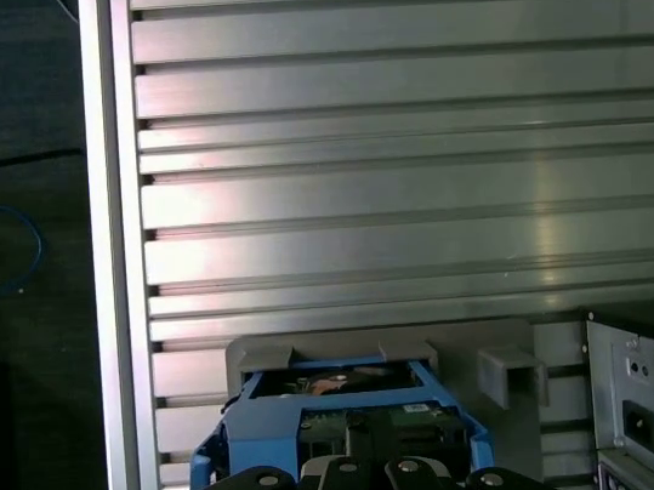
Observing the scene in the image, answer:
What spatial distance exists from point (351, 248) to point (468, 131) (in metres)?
0.120

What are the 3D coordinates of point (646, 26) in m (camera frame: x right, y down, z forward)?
(0.236, -0.162, 0.342)

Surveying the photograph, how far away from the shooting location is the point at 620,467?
30.4 centimetres

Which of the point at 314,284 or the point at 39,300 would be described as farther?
the point at 39,300

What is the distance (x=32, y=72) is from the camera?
1.184 m

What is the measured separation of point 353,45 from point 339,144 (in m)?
0.073

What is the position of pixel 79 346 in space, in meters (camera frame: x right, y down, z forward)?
(-0.591, 0.242, 1.156)

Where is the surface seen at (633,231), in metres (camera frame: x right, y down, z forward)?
(0.226, -0.010, 0.343)

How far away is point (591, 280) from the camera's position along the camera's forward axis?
0.343 meters

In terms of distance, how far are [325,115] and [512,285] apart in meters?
0.182

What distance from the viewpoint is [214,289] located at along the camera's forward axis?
1.131 ft

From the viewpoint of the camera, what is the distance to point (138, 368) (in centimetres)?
34.3

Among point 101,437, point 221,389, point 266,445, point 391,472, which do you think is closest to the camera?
point 391,472

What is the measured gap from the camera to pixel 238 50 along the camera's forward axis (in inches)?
13.54

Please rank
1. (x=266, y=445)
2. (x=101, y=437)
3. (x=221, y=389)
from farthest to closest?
(x=101, y=437) → (x=221, y=389) → (x=266, y=445)

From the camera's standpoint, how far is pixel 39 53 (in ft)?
3.885

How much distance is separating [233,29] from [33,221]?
1.049m

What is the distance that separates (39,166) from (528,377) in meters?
1.226

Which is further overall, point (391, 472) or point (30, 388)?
point (30, 388)

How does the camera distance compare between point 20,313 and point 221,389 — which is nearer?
point 221,389

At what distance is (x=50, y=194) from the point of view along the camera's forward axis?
116.8 centimetres

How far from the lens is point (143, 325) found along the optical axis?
0.344m

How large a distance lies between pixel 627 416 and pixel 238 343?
0.877 feet
